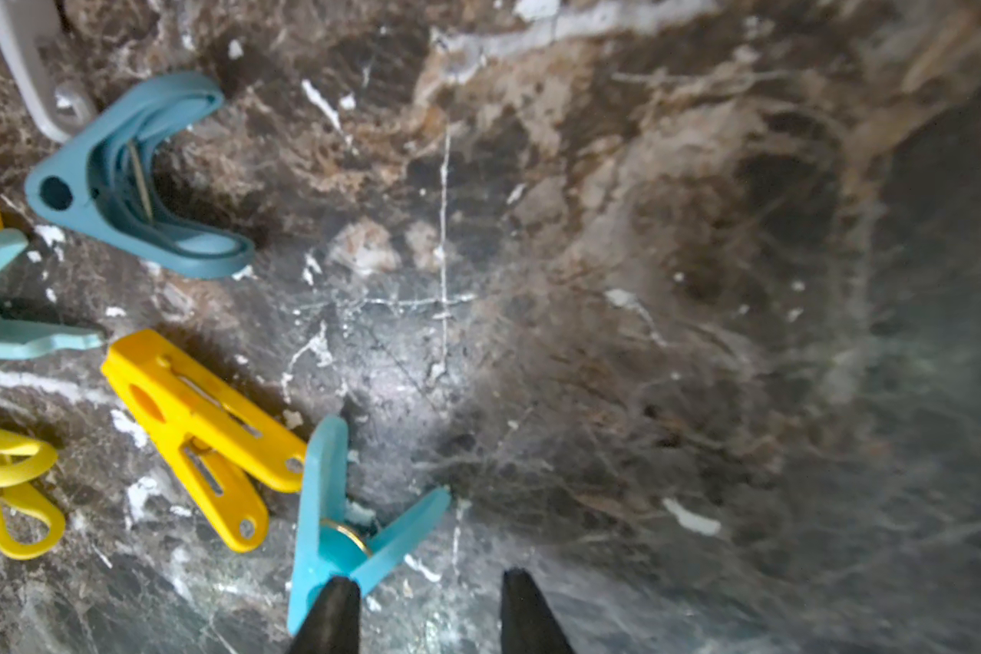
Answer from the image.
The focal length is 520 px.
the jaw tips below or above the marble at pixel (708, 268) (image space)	below
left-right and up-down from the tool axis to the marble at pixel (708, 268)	right by 4.3 cm and up by 5.7 cm
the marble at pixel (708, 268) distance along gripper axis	1.3 cm
